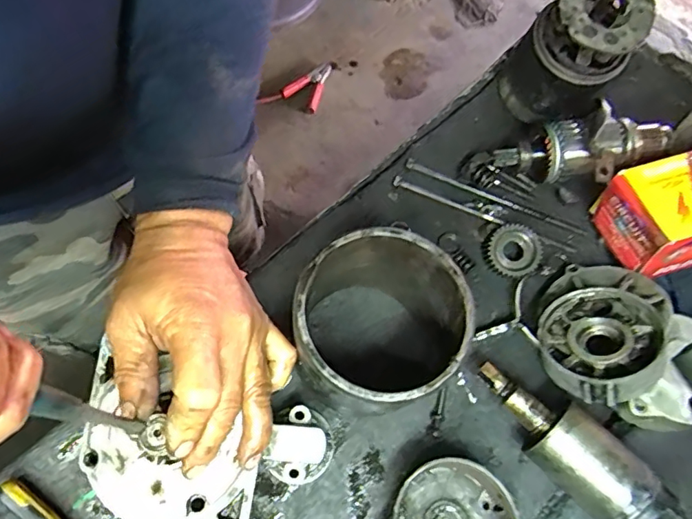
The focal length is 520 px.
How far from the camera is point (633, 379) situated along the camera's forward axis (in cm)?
35.8

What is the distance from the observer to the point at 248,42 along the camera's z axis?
314mm

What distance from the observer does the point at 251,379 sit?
0.32m

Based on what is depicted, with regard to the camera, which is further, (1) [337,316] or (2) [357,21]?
(2) [357,21]

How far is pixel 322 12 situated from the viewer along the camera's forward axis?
1.46 meters

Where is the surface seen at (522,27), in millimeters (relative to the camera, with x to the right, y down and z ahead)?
(492, -650, 1477)

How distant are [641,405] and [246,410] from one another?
0.893 feet

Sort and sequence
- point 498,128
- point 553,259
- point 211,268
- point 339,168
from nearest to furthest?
point 211,268 < point 553,259 < point 498,128 < point 339,168

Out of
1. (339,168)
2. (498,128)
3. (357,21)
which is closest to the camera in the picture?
(498,128)

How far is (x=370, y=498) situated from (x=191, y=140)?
10.99 inches

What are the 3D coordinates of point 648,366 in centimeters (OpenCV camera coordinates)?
(20.3, 7.2, 35.8)

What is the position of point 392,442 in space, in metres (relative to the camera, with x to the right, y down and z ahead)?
(0.035, 0.139, 0.396)

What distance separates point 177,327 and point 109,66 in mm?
159

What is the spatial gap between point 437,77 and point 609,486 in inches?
51.92

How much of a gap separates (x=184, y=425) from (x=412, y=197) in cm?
28.0

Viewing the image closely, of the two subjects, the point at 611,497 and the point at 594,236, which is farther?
the point at 594,236

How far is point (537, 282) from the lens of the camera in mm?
443

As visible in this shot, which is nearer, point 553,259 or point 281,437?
point 281,437

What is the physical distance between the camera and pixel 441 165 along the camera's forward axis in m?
0.47

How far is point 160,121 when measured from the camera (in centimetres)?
30.0

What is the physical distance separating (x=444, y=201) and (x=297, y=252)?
0.14 metres

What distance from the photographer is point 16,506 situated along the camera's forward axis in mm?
341

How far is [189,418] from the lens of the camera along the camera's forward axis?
26.4 cm
